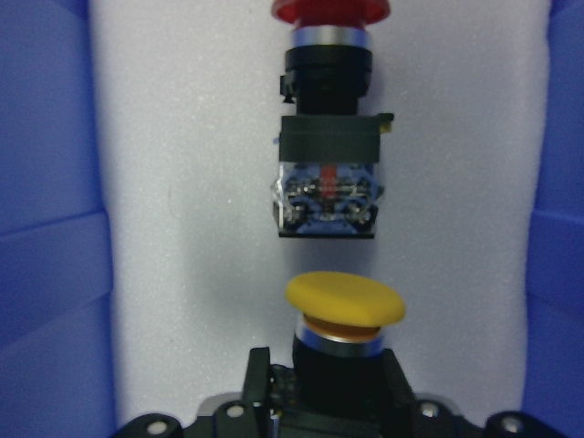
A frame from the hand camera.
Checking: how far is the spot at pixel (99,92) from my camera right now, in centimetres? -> 19 centimetres
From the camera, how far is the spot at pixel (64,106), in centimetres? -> 17 centimetres
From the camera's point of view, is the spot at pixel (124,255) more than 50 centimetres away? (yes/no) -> no
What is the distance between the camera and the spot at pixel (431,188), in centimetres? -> 19 centimetres
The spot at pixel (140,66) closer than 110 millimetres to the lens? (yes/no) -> no
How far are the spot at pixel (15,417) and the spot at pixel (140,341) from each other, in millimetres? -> 68 millimetres
